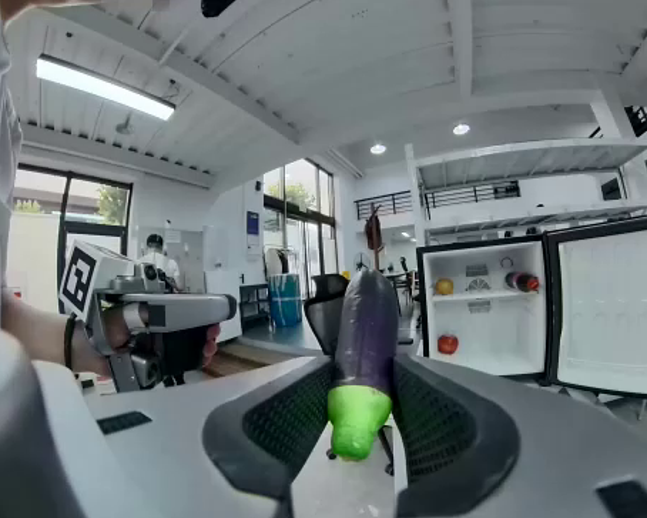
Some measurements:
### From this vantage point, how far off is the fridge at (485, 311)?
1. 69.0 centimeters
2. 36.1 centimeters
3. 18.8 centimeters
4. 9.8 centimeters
1. 69.0 centimeters

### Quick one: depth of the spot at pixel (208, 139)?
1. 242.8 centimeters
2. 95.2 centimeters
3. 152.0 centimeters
1. 242.8 centimeters

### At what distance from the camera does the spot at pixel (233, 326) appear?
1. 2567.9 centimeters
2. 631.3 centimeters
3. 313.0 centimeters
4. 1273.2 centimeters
3. 313.0 centimeters

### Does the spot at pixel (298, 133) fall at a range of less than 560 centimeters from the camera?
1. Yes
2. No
1. Yes

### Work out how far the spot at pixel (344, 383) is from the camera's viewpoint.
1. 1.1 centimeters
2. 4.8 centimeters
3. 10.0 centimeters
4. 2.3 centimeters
3. 10.0 centimeters

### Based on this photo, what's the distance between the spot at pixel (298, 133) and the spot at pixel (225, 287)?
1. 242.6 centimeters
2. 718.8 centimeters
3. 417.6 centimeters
1. 242.6 centimeters

